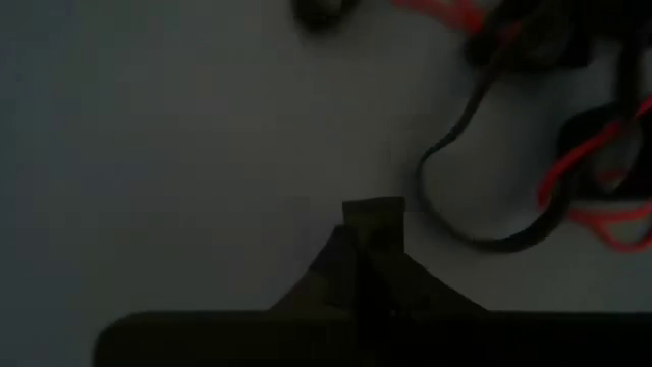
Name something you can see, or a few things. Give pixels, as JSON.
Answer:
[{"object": "small black rubber band", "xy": [323, 19]}]

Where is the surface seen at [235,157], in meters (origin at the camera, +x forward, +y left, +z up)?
(0.130, 0.037, 0.011)

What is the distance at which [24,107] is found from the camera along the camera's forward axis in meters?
0.121

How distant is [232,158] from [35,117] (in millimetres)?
74

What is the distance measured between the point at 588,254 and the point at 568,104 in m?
0.068

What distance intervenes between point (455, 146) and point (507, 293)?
0.224 ft

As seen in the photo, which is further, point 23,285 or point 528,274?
point 528,274

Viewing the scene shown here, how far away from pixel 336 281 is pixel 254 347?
3.4 centimetres

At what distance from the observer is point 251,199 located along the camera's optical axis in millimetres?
131

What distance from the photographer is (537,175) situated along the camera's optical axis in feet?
0.477

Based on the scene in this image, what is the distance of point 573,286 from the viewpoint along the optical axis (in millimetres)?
147

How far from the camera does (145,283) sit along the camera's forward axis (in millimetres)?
126

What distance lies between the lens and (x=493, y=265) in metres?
0.142

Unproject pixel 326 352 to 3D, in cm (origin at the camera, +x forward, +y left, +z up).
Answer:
(3.6, 0.0, -1.8)

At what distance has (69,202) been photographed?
123 millimetres

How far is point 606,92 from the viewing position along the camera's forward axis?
150 mm
